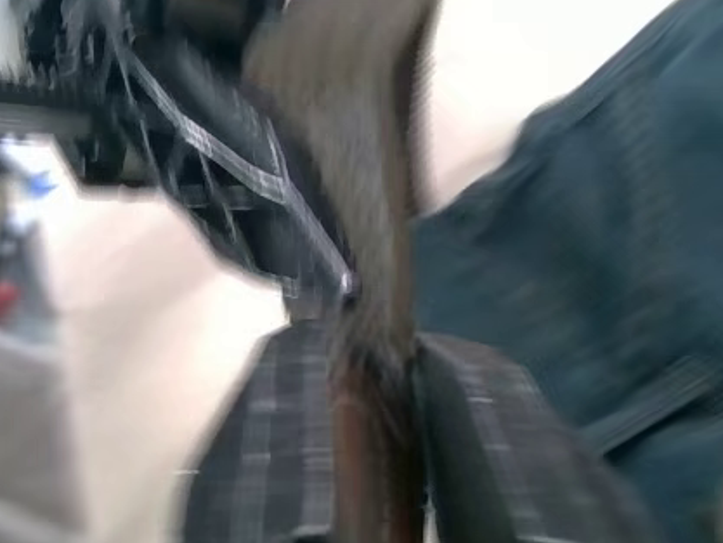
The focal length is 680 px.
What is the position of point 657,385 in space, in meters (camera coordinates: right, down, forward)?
(0.084, 0.033, 0.197)

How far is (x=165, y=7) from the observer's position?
0.129 m

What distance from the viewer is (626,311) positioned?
0.717 ft

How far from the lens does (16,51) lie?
15.2 centimetres

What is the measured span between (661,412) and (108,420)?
0.239 metres

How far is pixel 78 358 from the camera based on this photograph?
355 mm

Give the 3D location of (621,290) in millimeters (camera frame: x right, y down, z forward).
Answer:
(84, 6, 223)

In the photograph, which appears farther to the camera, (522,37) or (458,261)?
(522,37)

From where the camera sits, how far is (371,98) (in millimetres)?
104

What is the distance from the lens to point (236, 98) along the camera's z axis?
0.379 feet

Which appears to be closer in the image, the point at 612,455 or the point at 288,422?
the point at 288,422

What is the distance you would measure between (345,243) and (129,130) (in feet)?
0.212

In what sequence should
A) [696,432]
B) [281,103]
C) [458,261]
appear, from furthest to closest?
[458,261], [696,432], [281,103]

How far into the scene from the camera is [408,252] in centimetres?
9.4

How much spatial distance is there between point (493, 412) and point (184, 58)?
89 mm

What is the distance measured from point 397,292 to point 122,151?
0.086 m

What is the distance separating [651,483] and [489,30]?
25.1cm

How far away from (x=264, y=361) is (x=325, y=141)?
0.128 feet

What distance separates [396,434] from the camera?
8.6 centimetres

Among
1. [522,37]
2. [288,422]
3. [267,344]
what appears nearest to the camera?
[288,422]

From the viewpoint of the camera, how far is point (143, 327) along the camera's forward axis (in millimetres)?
342

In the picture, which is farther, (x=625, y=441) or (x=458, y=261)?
(x=458, y=261)

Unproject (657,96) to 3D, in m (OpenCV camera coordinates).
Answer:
(0.114, -0.067, 0.266)
